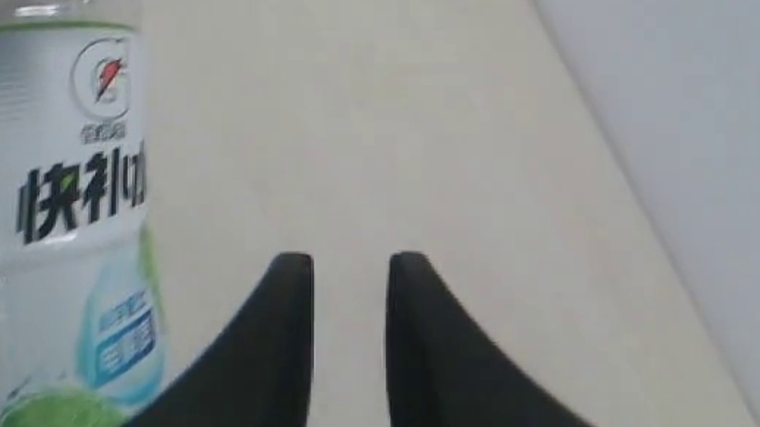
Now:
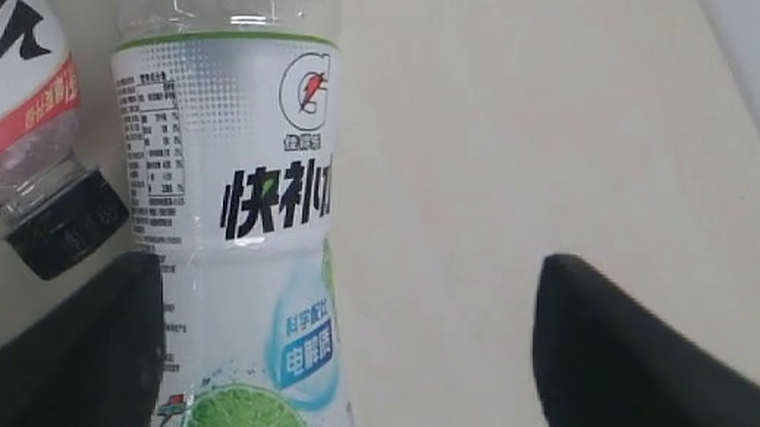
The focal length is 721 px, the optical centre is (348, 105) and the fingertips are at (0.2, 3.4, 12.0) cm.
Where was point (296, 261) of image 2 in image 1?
[107, 255]
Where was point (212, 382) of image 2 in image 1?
[20, 393]
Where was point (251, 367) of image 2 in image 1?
[62, 371]
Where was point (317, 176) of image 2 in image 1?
[125, 166]
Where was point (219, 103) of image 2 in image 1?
[6, 101]
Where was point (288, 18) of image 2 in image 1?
[75, 5]
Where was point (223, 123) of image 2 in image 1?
[12, 122]
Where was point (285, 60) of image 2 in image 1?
[75, 49]
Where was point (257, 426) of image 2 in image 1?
out of view
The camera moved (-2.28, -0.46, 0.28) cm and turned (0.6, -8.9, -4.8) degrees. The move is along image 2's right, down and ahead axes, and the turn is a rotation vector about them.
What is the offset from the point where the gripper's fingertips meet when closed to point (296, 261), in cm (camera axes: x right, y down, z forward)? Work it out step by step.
Match in image 1: (107, 255)
Lens distortion: small
Corrected for the turn = (107, 255) rotated by (-0.6, 8.9, 4.8) degrees = (214, 241)
Parallax in x = 214 - 296 = -82 px
Pixels from centre = 214 - 348 = -134 px
Depth = (focal length · move right - pixels from centre · move ahead) / parallax = (721 · (-2.28) - (-134) · 0.28) / (-82) = (-1643.88 - (-37.52)) / (-82) = -1606.36 / (-82) = 19.6 cm
Right of the camera = (x - centre x) · depth / focal length = (296 - 348) · 19.6 / 721 = -1.4 cm
Down from the camera = (y - centre y) · depth / focal length = (261 - 105) · 19.6 / 721 = 4.2 cm
Offset = (right, down, depth) - fingertips = (-1.4, 4.2, 19.6) - (0.2, 3.4, 12.0) = (-1.6, 0.8, 7.6) cm
Would closing now pinch that exact spot? no
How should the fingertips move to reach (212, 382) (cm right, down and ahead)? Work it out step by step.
Match in image 1: (20, 393)
Lens distortion: small
Corrected for the turn = (20, 393) rotated by (-0.6, 8.9, 4.8) degrees = (125, 362)
Parallax in x = 125 - 212 = -87 px
Pixels from centre = 125 - 348 = -223 px
Depth = (focal length · move right - pixels from centre · move ahead) / parallax = (721 · (-2.28) - (-223) · 0.28) / (-87) = (-1643.88 - (-62.44)) / (-87) = -1581.44 / (-87) = 18.2 cm
Right of the camera = (x - centre x) · depth / focal length = (212 - 348) · 18.2 / 721 = -3.4 cm
Down from the camera = (y - centre y) · depth / focal length = (382 - 105) · 18.2 / 721 = 7.0 cm
Offset = (right, down, depth) - fingertips = (-3.4, 7.0, 18.2) - (0.2, 3.4, 12.0) = (-3.6, 3.6, 6.2) cm
Would closing now pinch that exact spot? no
